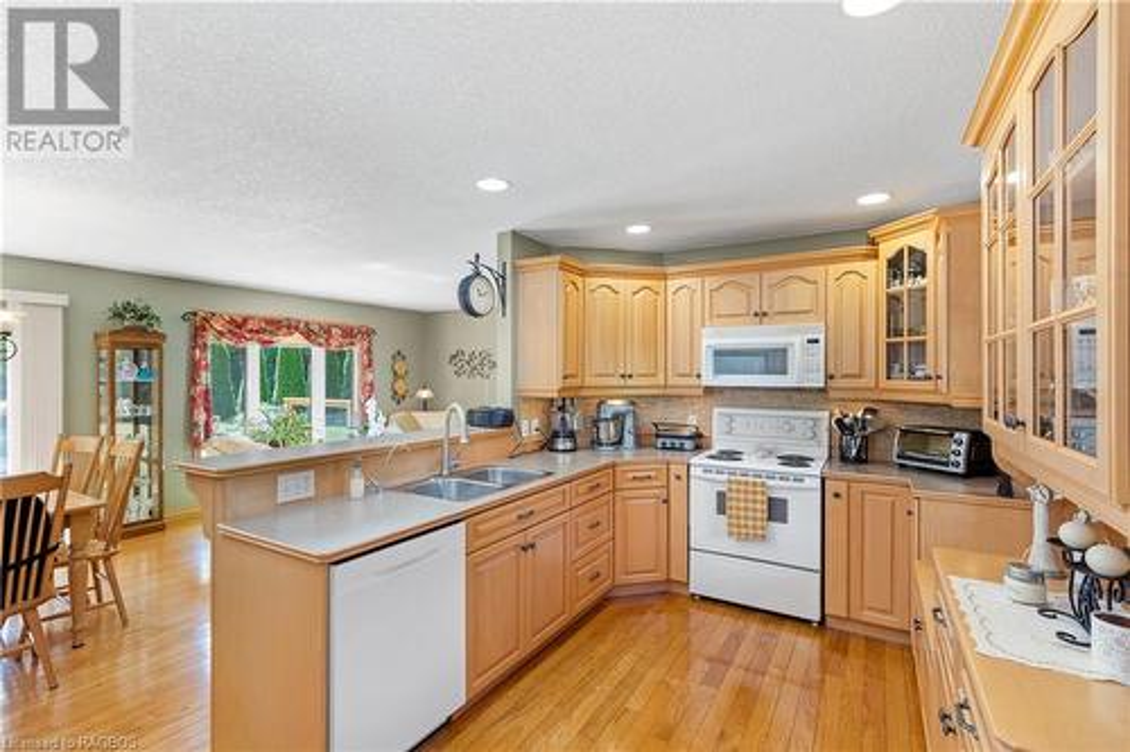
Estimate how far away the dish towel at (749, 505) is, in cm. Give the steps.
Edges: (746, 476), (746, 541)
Actual span ≈ 38.3 cm
Apparent span = 541 - 476 = 65 px
Focal length ≈ 530 px
Depth = focal length * actual span / apparent span = 530 * 38.3 / 65 = 312.3 cm
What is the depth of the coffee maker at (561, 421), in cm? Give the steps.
Edges: (562, 397), (562, 452)
Actual span ≈ 40.3 cm
Apparent span = 452 - 397 = 55 px
Depth = focal length * actual span / apparent span = 530 * 40.3 / 55 = 388.3 cm
